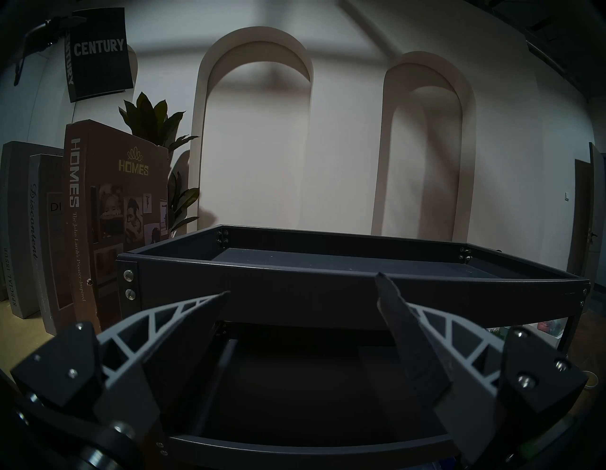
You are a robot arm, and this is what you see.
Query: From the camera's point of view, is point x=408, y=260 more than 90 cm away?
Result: No
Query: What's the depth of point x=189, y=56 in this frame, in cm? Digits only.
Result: 140.1
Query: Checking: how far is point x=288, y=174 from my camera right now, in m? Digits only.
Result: 1.727
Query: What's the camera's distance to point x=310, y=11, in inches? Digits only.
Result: 54.9
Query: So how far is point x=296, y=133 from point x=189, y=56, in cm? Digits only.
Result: 94.7
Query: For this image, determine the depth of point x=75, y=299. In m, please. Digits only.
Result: 0.222
